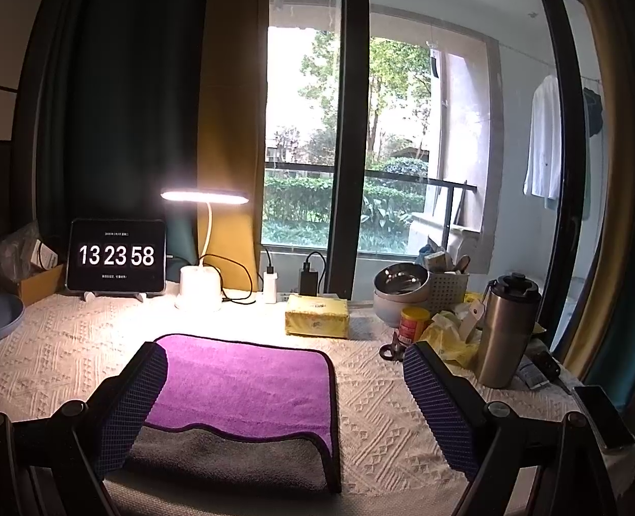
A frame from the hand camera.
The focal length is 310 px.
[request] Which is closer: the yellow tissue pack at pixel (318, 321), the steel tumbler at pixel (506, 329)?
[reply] the steel tumbler
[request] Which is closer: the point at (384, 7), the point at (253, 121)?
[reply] the point at (253, 121)
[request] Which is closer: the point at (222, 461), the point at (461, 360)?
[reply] the point at (222, 461)
